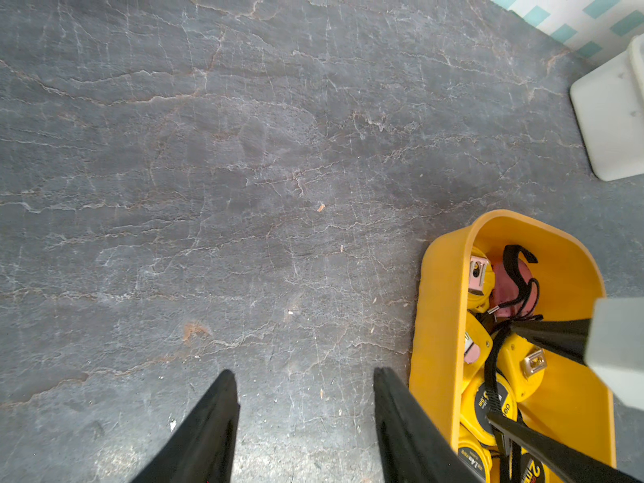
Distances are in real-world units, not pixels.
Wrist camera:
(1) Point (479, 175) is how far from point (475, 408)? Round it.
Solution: 0.23 metres
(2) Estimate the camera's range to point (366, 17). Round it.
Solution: 0.30 metres
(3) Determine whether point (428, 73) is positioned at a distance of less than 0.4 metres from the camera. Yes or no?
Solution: Yes
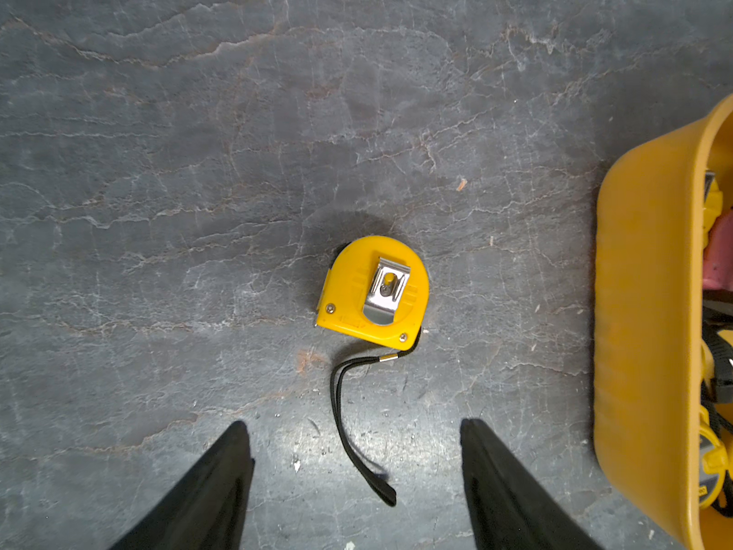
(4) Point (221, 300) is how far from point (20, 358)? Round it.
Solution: 0.10 metres
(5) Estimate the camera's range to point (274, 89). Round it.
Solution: 0.17 metres
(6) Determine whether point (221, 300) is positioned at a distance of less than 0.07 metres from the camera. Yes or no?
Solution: No
